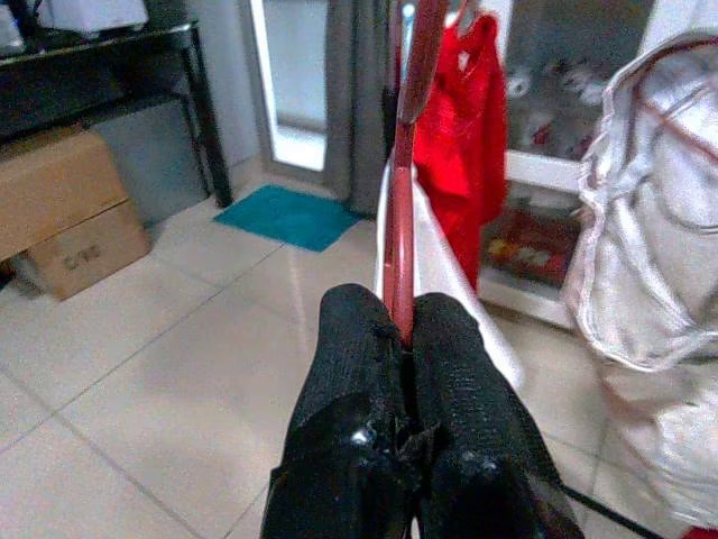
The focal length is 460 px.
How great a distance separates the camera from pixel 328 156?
4.981ft

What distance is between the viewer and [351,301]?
0.086m

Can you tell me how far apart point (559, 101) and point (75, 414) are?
1.293m

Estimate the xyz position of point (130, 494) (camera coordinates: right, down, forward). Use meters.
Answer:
(-0.452, 0.454, 0.891)

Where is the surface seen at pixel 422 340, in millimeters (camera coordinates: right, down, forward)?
(11, 13, 78)

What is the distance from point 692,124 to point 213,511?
3.065ft

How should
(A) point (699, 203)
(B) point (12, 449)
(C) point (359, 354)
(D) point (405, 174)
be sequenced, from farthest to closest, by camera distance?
(B) point (12, 449) > (A) point (699, 203) > (D) point (405, 174) > (C) point (359, 354)

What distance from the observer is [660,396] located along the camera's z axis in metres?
0.426

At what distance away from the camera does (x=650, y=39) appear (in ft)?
2.395

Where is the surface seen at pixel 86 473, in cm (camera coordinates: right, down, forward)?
(-56.4, 43.1, 93.3)

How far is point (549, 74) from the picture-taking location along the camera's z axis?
951 mm

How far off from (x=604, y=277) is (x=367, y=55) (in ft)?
3.354

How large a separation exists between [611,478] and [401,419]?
0.979m

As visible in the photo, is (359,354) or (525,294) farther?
(525,294)

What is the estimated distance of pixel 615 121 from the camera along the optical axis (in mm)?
458

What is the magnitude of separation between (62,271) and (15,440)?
0.528m

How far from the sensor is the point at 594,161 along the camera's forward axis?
474 millimetres

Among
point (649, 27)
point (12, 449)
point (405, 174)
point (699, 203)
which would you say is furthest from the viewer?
point (12, 449)

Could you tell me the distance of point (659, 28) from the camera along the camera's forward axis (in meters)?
0.717

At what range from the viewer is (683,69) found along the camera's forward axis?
404mm

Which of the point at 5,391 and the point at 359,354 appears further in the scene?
the point at 5,391

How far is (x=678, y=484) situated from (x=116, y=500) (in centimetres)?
93.8

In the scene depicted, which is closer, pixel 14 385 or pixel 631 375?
pixel 631 375
